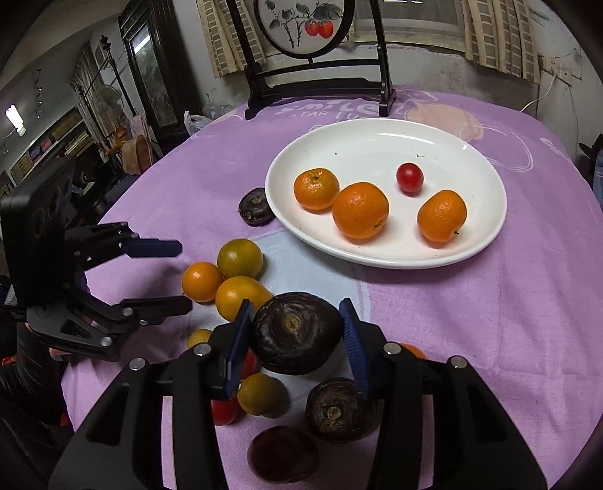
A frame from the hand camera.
### Estimate depth: the surface at (145, 273). [centimetres]
23.6 centimetres

### Estimate depth: the surface at (389, 331). [centimetres]
14.4 centimetres

### Estimate depth: the surface at (385, 227). [centimetres]
19.4 centimetres

### Estimate depth: the surface at (439, 271). [centimetres]
15.9 centimetres

### Estimate depth: the surface at (287, 259). [centimetres]
20.4 centimetres

### Estimate depth: the surface at (311, 201). [centimetres]
20.8 centimetres

